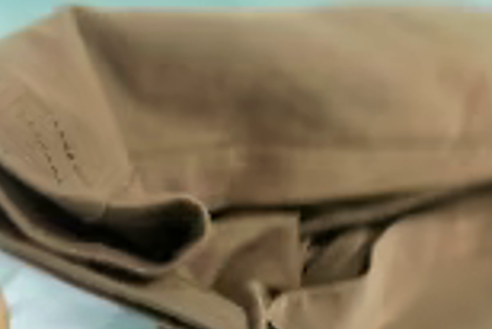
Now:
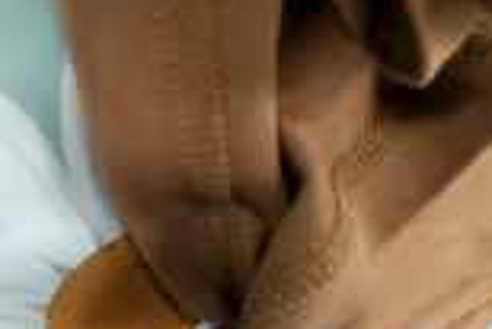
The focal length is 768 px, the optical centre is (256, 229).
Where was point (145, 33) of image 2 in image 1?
out of view
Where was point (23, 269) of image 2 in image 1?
out of view
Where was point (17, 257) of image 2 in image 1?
out of view
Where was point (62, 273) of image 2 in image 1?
out of view
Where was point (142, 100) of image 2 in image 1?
out of view
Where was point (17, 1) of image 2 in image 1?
out of view
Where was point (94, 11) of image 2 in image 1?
out of view
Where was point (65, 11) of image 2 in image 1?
out of view
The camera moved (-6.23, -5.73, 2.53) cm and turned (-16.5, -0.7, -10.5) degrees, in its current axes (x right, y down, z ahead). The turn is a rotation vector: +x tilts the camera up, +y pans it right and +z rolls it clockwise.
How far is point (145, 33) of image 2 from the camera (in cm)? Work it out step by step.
Same point in image 1: out of view, so can't triangulate
Estimated depth ~ 11.8 cm
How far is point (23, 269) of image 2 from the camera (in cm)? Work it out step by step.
Same point in image 1: out of view, so can't triangulate
Estimated depth ~ 13.1 cm
